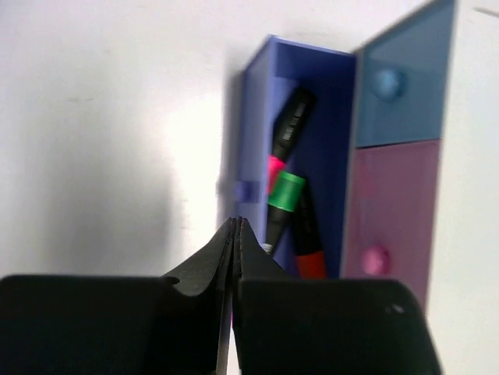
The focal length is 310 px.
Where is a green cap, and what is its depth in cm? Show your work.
Pixel: (288, 187)
Opposite edges: (279, 208), (292, 175)
Size in the image = √((292 − 279)² + (208 − 175)²) = 35 px
Actual size ≈ 3.2 cm
Distance = focal length × actual size ÷ size in the image = 310 × 3.2 ÷ 35 = 28.3 cm
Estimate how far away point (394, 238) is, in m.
0.184
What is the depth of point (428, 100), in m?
0.167
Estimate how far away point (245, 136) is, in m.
0.275
